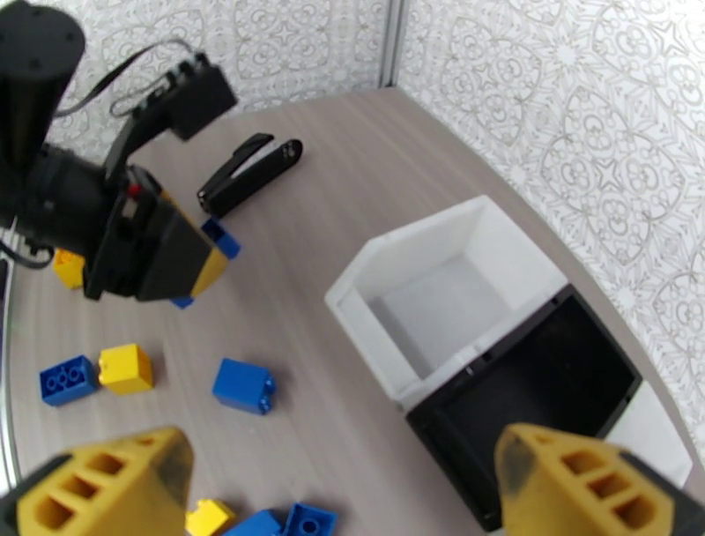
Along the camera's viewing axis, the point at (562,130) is 39.6 centimetres out.
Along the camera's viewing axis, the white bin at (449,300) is 35.9 centimetres out.
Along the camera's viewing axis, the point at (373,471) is 25.8 centimetres out.
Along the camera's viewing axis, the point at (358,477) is 25.4 centimetres out.
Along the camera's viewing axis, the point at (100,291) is 16.6 centimetres out.
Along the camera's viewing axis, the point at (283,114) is 55.4 centimetres out.
